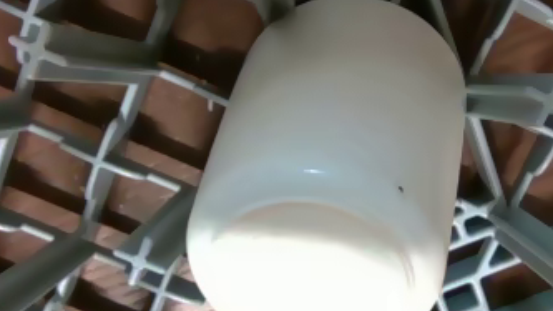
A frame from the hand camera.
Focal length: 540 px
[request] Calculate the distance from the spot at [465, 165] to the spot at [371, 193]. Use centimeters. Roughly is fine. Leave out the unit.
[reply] 11
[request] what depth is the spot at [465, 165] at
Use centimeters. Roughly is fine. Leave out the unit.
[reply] 21
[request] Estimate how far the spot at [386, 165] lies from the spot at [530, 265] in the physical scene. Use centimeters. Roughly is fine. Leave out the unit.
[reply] 9
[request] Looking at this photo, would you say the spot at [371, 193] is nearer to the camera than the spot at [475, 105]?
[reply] yes
